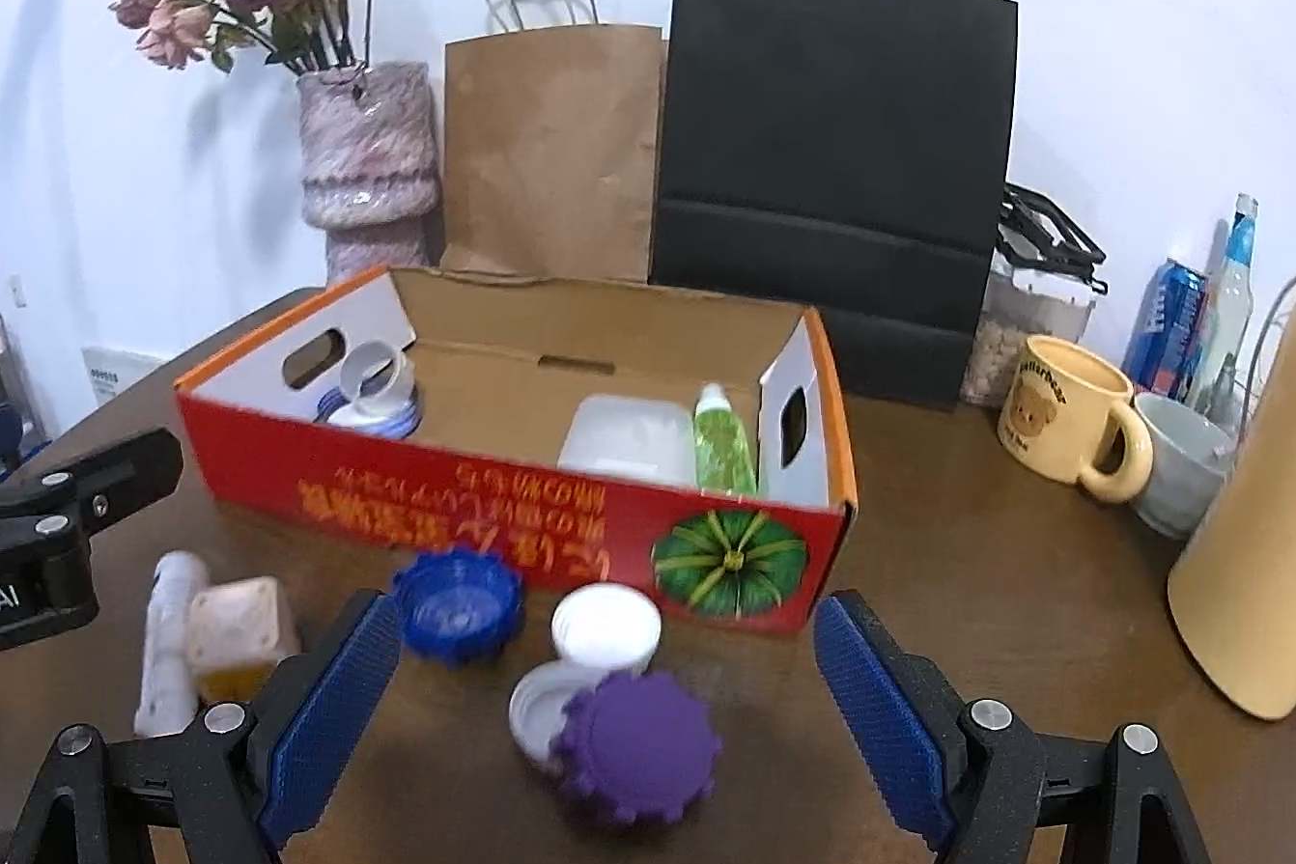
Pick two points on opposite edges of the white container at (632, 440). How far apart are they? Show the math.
Physical span ~ 6.1 cm
Edges: (568, 432), (693, 446)
Apparent span = sqrt((693 - 568)**2 + (446 - 432)**2) = 126 px
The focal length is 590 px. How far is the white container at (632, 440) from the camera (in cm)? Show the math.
Depth = focal length * physical span / apparent span = 590 * 6.1 / 126 = 28.6 cm
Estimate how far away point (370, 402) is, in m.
0.336
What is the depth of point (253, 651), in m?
0.169
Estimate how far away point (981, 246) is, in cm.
34.6
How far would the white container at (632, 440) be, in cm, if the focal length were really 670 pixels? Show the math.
Depth = focal length * physical span / apparent span = 670 * 6.1 / 126 = 32.4 cm
